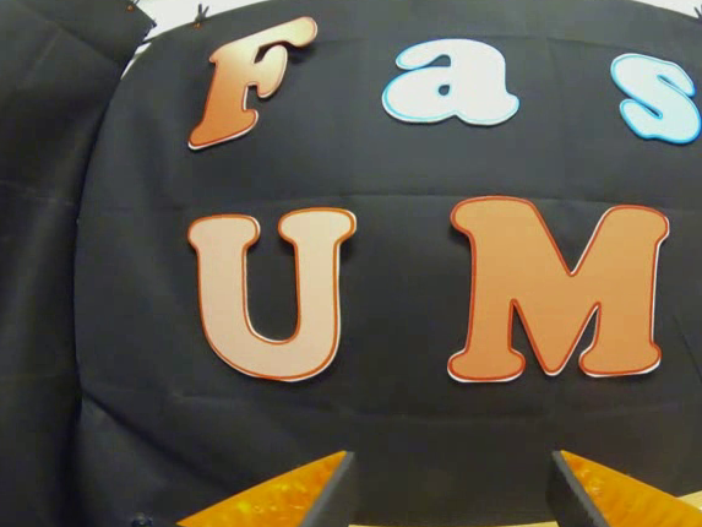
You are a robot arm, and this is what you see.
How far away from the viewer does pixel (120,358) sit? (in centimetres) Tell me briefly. From the viewpoint of this photo, pixel (120,358) is 74.1 centimetres away.
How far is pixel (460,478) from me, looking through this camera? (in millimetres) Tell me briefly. In camera coordinates, pixel (460,478) has a depth of 578 millimetres.
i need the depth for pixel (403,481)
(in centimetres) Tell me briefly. Pixel (403,481) appears at a camera distance of 60.1 centimetres.
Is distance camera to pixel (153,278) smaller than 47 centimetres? No
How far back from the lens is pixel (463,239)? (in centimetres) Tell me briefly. Pixel (463,239) lies at roughly 60.8 centimetres from the camera.
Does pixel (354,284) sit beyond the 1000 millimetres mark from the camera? No
